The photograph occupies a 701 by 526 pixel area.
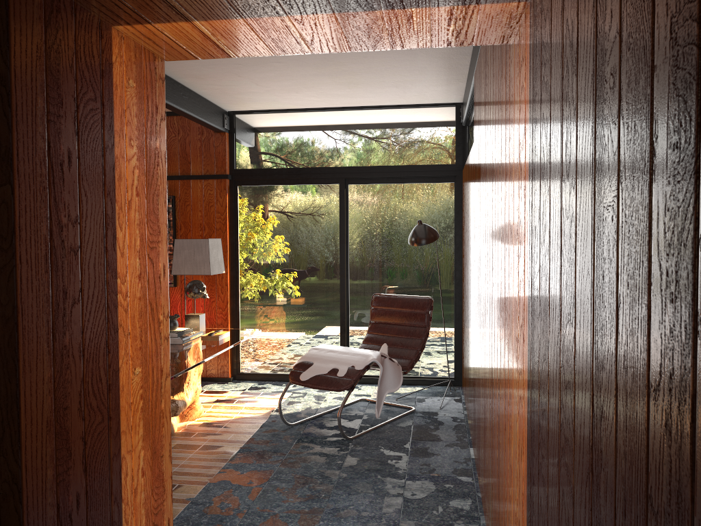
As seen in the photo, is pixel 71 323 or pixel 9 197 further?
pixel 71 323

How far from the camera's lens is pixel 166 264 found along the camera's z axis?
6.59 ft

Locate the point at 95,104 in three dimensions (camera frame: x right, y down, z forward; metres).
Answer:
(-0.67, -0.41, 1.59)

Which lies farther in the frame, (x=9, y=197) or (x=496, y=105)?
(x=496, y=105)

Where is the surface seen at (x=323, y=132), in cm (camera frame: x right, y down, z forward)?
(-25, -122, 566)

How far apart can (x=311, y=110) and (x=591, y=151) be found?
16.3 ft

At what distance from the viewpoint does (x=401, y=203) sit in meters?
5.63

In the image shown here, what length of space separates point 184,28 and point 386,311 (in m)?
3.68

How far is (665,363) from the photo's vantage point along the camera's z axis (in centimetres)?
61

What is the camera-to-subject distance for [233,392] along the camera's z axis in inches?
213

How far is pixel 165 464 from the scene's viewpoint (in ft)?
6.57

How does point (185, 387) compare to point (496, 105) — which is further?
point (185, 387)

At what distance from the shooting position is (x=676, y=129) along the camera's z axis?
0.59 m

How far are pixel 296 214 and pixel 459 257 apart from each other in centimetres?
157

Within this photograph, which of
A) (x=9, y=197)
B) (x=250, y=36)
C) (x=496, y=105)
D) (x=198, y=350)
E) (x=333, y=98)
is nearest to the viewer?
(x=9, y=197)

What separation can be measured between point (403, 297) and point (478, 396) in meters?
1.75

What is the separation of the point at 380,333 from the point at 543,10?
396cm

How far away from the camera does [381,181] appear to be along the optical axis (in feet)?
18.5

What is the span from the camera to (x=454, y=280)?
18.3 feet

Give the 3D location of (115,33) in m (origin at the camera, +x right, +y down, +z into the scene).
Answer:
(-0.65, -0.64, 1.69)

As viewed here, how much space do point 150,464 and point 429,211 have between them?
13.4 ft

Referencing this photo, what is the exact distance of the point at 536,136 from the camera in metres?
1.41

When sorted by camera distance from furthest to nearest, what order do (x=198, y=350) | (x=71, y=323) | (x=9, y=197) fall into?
(x=198, y=350) → (x=71, y=323) → (x=9, y=197)
